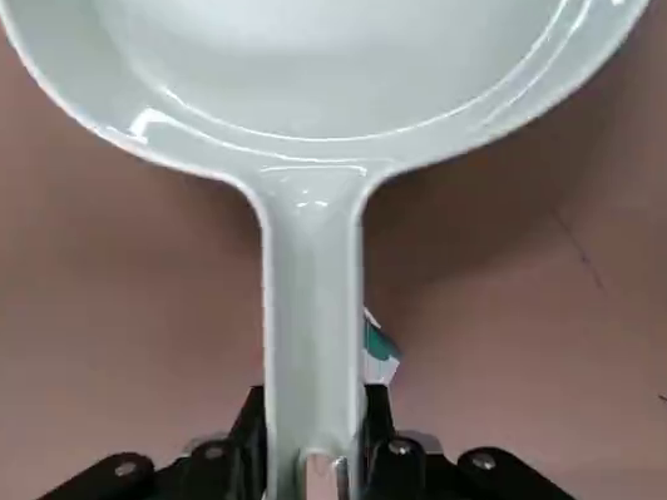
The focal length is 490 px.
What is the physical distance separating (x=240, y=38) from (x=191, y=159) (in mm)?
66

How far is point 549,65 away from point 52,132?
0.21 m

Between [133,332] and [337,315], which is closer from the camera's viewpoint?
[337,315]

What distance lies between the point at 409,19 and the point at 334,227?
3.87 inches

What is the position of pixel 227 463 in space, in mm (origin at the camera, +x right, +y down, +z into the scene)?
(-24, 49, 113)

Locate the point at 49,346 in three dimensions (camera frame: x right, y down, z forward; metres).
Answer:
(-0.137, 0.047, 0.238)

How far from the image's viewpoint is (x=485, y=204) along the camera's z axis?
0.658 feet

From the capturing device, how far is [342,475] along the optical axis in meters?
0.14

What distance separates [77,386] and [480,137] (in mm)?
218

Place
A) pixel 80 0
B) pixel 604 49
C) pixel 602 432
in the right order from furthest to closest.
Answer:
pixel 602 432 → pixel 80 0 → pixel 604 49

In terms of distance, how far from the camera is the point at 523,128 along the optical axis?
0.638 feet

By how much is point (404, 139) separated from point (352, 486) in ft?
0.38

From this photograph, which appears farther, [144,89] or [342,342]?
[144,89]

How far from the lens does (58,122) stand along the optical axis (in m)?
0.22

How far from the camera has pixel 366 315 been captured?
0.695 feet

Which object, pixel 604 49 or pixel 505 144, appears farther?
pixel 505 144

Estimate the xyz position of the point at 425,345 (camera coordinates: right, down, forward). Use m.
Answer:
(0.041, 0.042, 0.213)

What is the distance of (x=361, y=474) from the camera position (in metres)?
0.13

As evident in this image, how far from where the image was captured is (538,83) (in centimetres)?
15.7

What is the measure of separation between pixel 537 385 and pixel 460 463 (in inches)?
4.88

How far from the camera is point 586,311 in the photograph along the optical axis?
0.20m

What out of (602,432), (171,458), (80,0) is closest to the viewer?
(80,0)

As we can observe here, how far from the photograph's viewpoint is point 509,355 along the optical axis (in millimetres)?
209
